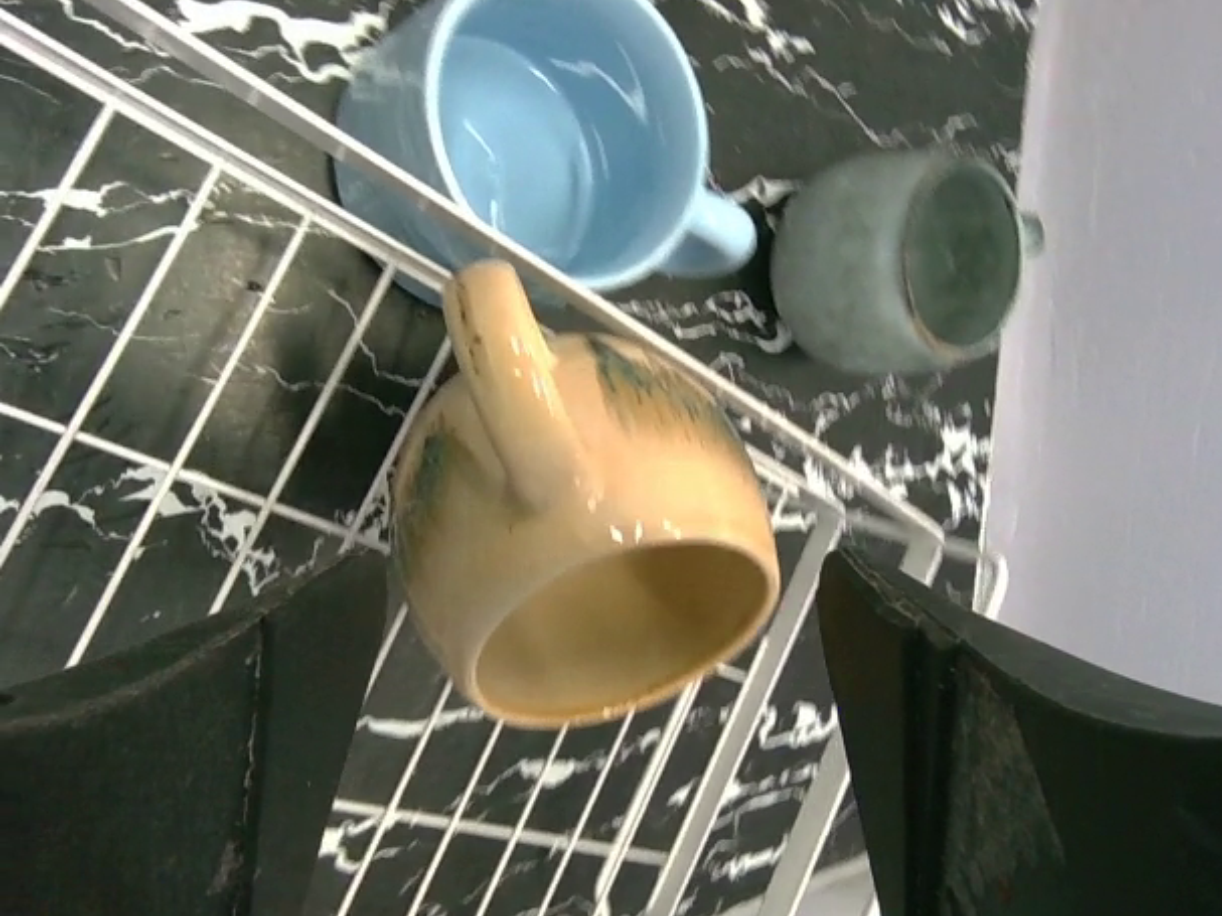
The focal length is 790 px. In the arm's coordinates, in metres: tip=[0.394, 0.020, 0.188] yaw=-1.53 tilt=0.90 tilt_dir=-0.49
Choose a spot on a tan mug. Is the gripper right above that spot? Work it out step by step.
Tan mug: at (538, 484)
Spot straight below the gripper: (541, 537)
Error right in the image ≈ -0.001 m
Error up in the image ≈ 0.011 m
Image right, in the arm's axes = (cos(yaw), sin(yaw)) = (cos(-1.53), sin(-1.53)) = (0.041, -0.999)
Image up, in the arm's axes = (-sin(yaw), cos(yaw)) = (0.999, 0.041)
Move = error right × image right + error up × image up = -0.001 × (0.041, -0.999) + 0.011 × (0.999, 0.041) = (0.011, 0.001) m
Goal = tip + move = (0.394, 0.020) + (0.011, 0.001) = (0.405, 0.021) m
Distance to move = √(0.011² + 0.001²) = 0.011 m
Lined up (within 0.02 m)? 0.011 < 0.02, so yes
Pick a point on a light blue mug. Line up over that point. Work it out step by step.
Light blue mug: at (544, 101)
Spot straight below the gripper: (541, 537)
Error right in the image ≈ 0.065 m
Error up in the image ≈ 0.132 m
Image right, in the arm's axes = (cos(yaw), sin(yaw)) = (cos(-1.53), sin(-1.53)) = (0.041, -0.999)
Image up, in the arm's axes = (-sin(yaw), cos(yaw)) = (0.999, 0.041)
Move = error right × image right + error up × image up = 0.065 × (0.041, -0.999) + 0.132 × (0.999, 0.041) = (0.135, -0.060) m
Goal = tip + move = (0.394, 0.020) + (0.135, -0.060) = (0.529, -0.040) m
Distance to move = √(0.135² + (-0.060)²) = 0.148 m
Lined up already (within 0.02 m)? 0.148 ≥ 0.02, so no
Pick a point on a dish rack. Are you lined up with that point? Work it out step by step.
Dish rack: at (923, 554)
Spot straight below the gripper: (541, 537)
Error right in the image ≈ 0.179 m
Error up in the image ≈ -0.034 m
Image right, in the arm's axes = (cos(yaw), sin(yaw)) = (cos(-1.53), sin(-1.53)) = (0.041, -0.999)
Image up, in the arm's axes = (-sin(yaw), cos(yaw)) = (0.999, 0.041)
Move = error right × image right + error up × image up = 0.179 × (0.041, -0.999) + (-0.034) × (0.999, 0.041) = (-0.027, -0.180) m
Goal = tip + move = (0.394, 0.020) + (-0.027, -0.180) = (0.367, -0.160) m
Distance to move = √((-0.027)² + (-0.180)²) = 0.182 m
Lined up (within 0.02 m)? 0.182 ≥ 0.02, so no
